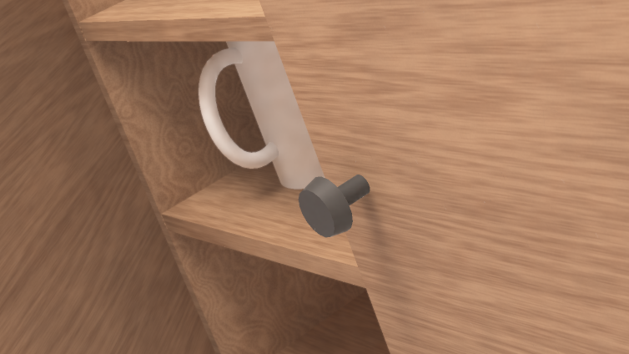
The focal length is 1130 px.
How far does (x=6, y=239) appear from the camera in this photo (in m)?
0.570

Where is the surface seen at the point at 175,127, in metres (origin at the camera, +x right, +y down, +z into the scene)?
(-0.094, -0.033, 0.762)

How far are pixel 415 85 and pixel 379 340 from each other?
1.248 ft

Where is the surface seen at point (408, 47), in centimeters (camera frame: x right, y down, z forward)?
(3.6, -5.0, 43.8)

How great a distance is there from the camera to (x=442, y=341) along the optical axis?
1.723 ft

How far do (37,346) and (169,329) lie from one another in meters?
0.174

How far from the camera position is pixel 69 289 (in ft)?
2.035

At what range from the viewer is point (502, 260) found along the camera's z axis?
0.457 m

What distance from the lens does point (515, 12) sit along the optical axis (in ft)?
1.256

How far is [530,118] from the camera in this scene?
403 millimetres

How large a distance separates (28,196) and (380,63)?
239 millimetres

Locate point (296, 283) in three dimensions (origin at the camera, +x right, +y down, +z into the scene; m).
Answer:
(-0.013, 0.078, 0.833)

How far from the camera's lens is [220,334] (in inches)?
31.47

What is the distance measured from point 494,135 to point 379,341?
394 millimetres

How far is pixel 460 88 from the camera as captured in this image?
0.425 m

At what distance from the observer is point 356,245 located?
544 mm
